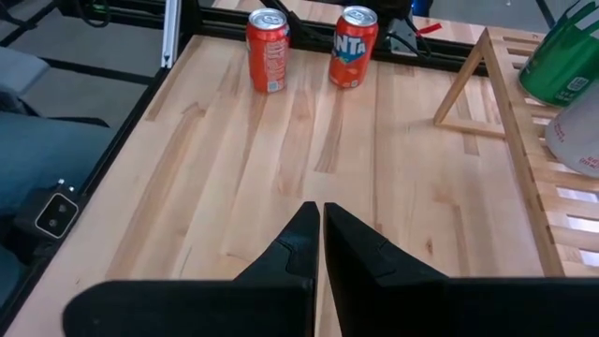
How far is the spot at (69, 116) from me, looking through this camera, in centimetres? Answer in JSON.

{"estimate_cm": 160.2}

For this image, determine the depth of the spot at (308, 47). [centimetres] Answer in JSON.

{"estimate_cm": 59.9}

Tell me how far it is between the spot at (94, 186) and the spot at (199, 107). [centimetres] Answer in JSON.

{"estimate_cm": 19.2}

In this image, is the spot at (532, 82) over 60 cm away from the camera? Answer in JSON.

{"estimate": false}

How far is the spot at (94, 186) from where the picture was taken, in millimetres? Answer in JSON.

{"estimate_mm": 410}

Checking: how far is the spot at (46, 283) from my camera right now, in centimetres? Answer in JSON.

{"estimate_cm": 33.8}

